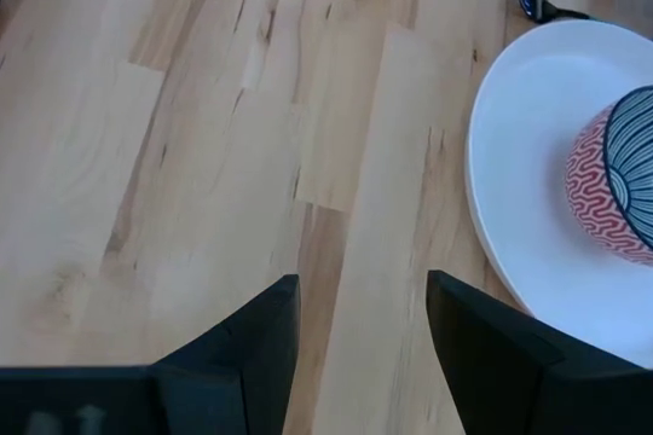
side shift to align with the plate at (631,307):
right 21.6 cm
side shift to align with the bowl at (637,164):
right 22.7 cm
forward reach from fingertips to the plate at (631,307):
15.2 cm
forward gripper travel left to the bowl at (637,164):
19.6 cm
